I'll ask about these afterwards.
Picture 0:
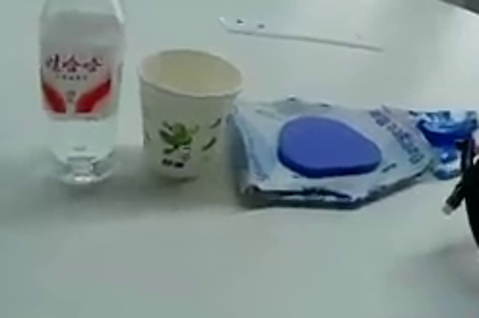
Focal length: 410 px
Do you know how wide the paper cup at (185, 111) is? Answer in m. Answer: 0.062
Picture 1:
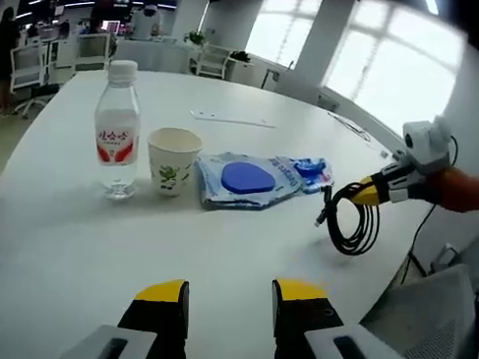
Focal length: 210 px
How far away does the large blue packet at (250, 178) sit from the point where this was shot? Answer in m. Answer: 0.367
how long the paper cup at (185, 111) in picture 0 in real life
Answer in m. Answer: 0.096
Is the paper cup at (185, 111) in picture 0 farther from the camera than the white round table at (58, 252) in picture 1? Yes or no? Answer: yes
